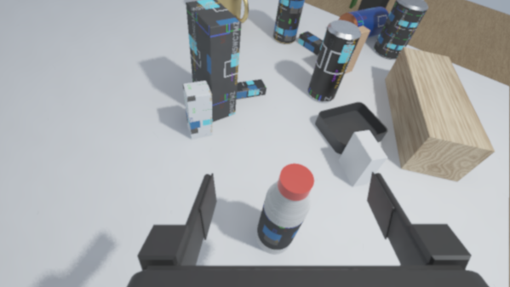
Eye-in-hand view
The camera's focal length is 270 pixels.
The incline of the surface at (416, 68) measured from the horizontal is 0 degrees.
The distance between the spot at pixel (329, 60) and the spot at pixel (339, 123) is 11 cm.
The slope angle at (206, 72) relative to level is 90 degrees.
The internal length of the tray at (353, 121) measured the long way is 9 cm.
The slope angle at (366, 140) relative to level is 1 degree.
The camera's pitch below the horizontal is 50 degrees.
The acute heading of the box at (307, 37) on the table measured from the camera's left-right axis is 49 degrees.
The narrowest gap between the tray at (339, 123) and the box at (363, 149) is 1 cm.
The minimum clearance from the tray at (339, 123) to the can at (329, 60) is 3 cm.
